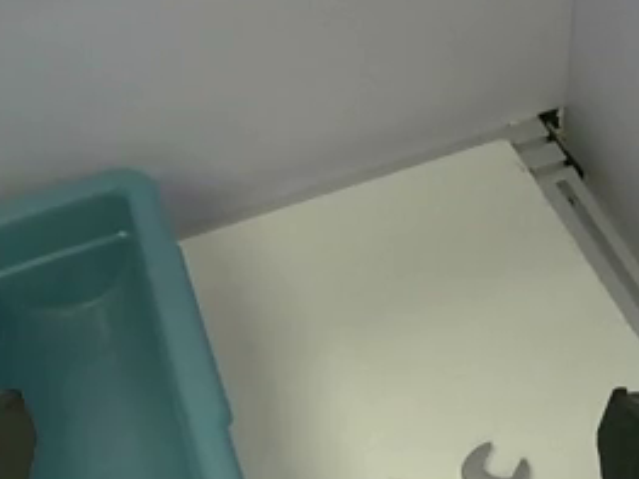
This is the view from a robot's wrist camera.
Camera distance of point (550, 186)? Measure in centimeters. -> 71.6
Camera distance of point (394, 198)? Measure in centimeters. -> 71.6
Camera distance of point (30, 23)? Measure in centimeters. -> 57.4
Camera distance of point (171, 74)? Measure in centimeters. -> 62.9
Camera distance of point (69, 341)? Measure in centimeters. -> 64.9
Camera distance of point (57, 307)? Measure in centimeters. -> 66.0
